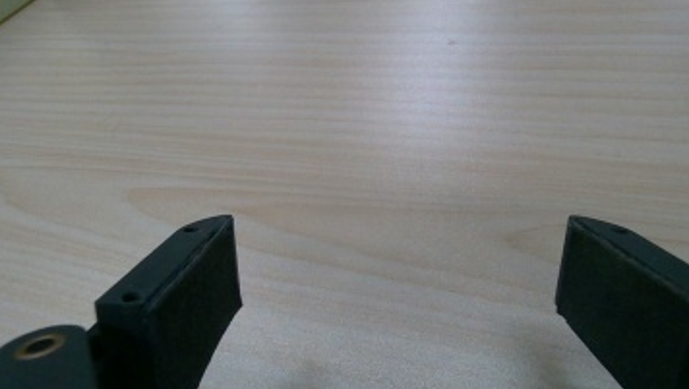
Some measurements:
<question>nearer the camera? point <388, 126> or point <204, 258></question>
<answer>Point <204, 258></answer>
<question>distance from camera to point <428, 202> (metres)?</question>
<answer>0.148 m</answer>
<question>From the camera's point of view, is point <196, 97> or point <161, 269> farther away?</question>
<answer>Point <196, 97></answer>
<question>Guess how far point <566, 347> is from the lens. I need it in metres.</question>
<answer>0.109 m</answer>
<question>In this picture, how far from the camera is point <134, 49> (metres)?</question>
<answer>0.257 m</answer>
